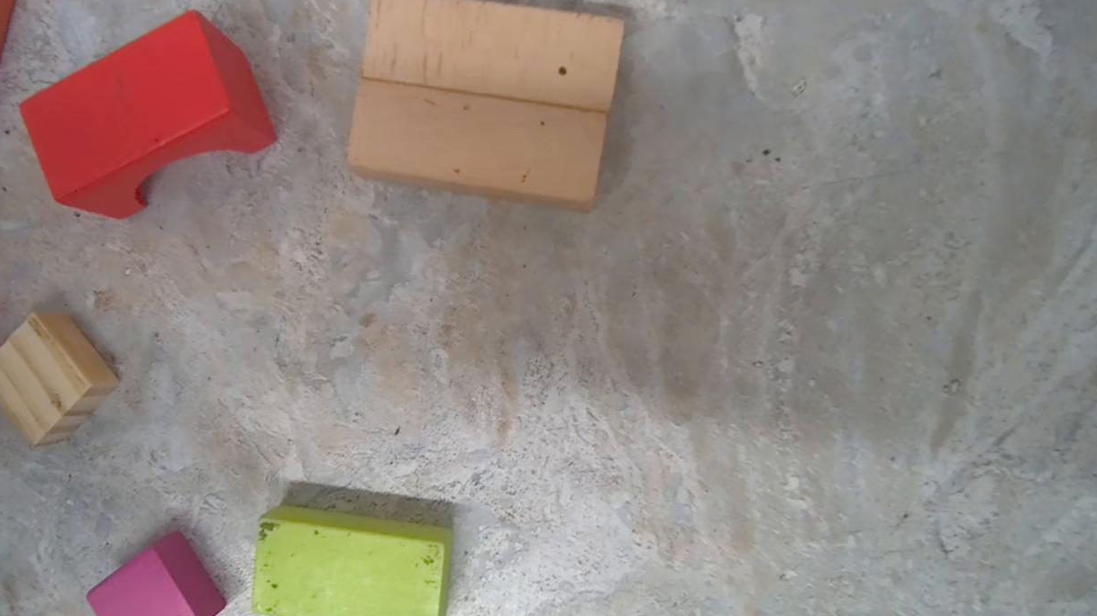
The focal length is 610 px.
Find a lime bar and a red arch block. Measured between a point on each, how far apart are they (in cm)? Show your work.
Lime bar: pixel (352, 572), depth ≈ 18.9 cm
Red arch block: pixel (166, 103), depth ≈ 17.2 cm
Difference in the image plane ≈ 13.9 cm
Depth difference = 18.9 - 17.2 = 1.7 cm
Straight-line distance = √(difference in the image plane² + depth difference²) = √(13.9² + 1.7²) = 14.0 cm
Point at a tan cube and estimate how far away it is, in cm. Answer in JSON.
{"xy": [51, 380], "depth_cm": 19.7}
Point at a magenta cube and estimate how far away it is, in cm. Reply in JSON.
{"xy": [154, 602], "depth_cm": 19.7}
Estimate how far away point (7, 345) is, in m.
0.198
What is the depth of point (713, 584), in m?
0.193
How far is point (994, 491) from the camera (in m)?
0.183
